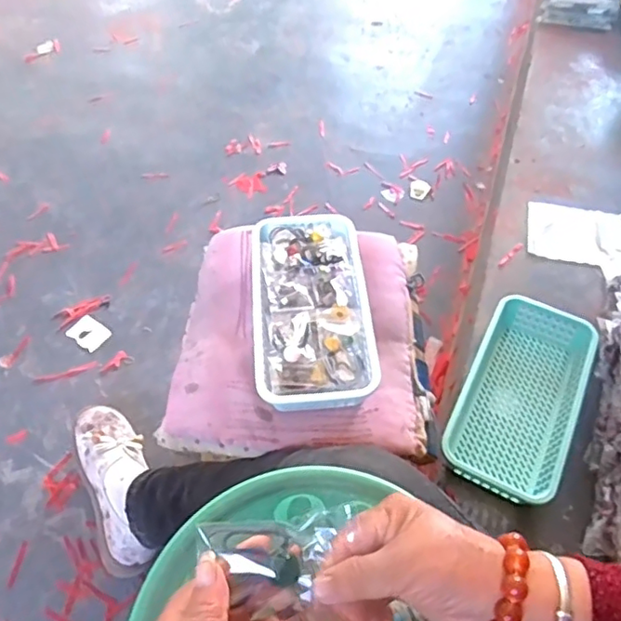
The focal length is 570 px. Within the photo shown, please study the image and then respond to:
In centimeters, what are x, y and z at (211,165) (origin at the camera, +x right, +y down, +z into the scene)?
(-22.5, -32.8, 130.2)

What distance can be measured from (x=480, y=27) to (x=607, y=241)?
1094mm

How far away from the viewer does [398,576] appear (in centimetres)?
32.7

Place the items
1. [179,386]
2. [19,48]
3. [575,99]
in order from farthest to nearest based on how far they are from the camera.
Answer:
[19,48] > [575,99] > [179,386]

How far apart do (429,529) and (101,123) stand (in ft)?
4.329

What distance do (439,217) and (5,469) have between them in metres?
0.929

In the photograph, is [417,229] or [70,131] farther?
[70,131]

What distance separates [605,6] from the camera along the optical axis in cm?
132.9

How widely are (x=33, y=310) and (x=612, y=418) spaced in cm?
93.5

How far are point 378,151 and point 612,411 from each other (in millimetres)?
848

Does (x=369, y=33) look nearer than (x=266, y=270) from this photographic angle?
No

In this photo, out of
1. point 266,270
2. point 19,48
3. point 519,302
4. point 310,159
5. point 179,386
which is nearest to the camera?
point 179,386

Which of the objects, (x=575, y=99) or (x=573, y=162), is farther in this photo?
(x=575, y=99)

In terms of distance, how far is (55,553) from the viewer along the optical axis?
78.8cm

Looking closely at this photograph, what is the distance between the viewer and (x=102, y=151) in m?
1.321

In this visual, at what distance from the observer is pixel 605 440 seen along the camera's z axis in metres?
0.672

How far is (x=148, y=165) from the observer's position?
1.304 metres

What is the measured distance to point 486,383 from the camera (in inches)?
29.52

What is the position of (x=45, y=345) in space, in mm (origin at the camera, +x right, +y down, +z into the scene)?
(-456, 60, 985)

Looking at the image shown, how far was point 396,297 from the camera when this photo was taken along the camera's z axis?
724 millimetres

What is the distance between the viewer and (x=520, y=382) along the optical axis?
76.3 centimetres

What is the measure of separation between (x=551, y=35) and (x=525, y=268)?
0.758m

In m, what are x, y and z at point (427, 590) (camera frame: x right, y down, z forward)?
(0.065, 0.157, 0.321)
